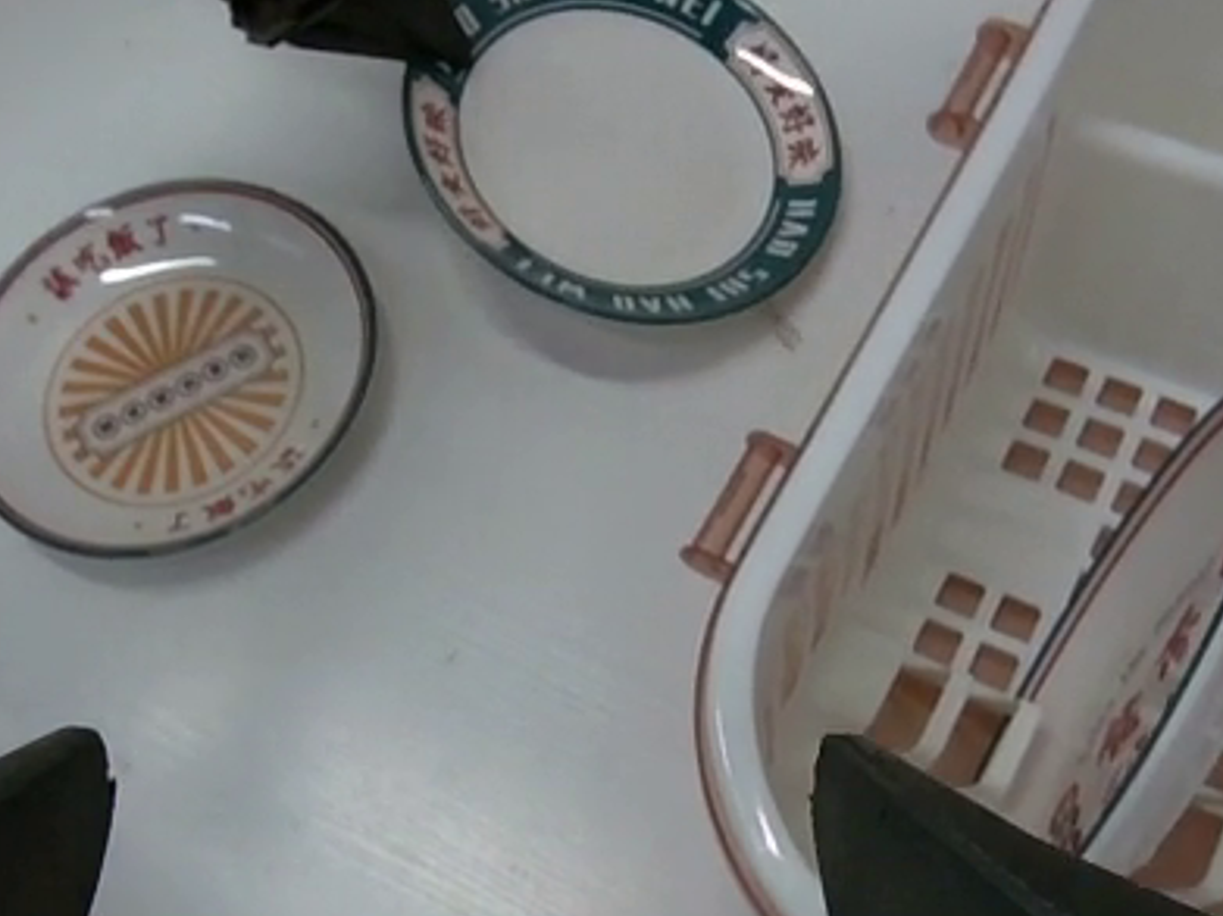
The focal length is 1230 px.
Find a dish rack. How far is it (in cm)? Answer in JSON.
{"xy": [1215, 182], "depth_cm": 41.5}
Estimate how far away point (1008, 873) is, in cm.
9.7
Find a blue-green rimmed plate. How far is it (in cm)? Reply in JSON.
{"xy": [633, 151], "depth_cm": 58.3}
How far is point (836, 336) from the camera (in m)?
0.533
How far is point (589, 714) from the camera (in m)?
0.484
